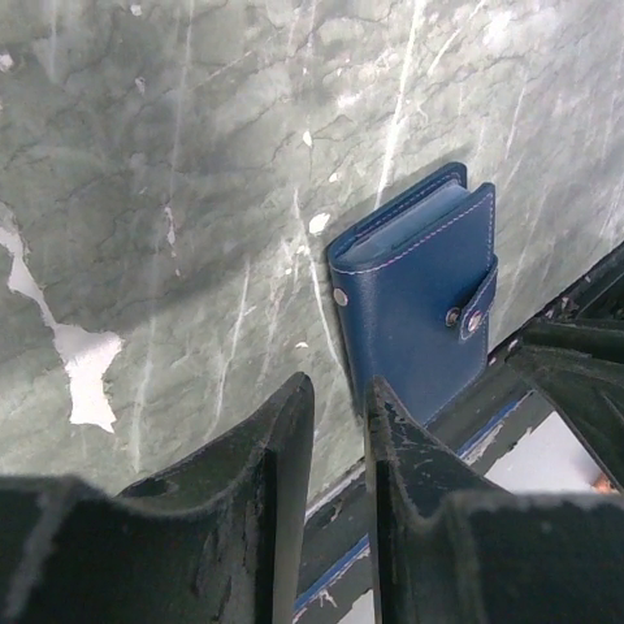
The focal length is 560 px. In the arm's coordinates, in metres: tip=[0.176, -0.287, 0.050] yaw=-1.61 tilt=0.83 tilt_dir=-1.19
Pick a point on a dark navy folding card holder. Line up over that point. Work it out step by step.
Dark navy folding card holder: pixel (412, 263)
Where the gripper would land: (237, 312)
Error right in the picture ~ 0.064 m
Error up in the picture ~ 0.002 m
Picture right, in the arm's axes = (cos(yaw), sin(yaw)) = (cos(-1.61), sin(-1.61)) = (-0.039, -0.999)
Picture up, in the arm's axes = (-sin(yaw), cos(yaw)) = (0.999, -0.039)
Move = error right * picture right + error up * picture up = 0.064 * (-0.039, -0.999) + 0.002 * (0.999, -0.039) = (0.000, -0.064) m
Target = tip + move = (0.176, -0.287) + (0.000, -0.064) = (0.176, -0.351) m
Distance to move = sqrt(0.000**2 + (-0.064)**2) = 0.064 m
Lined up already (within 0.02 m)? 0.064 >= 0.02, so no
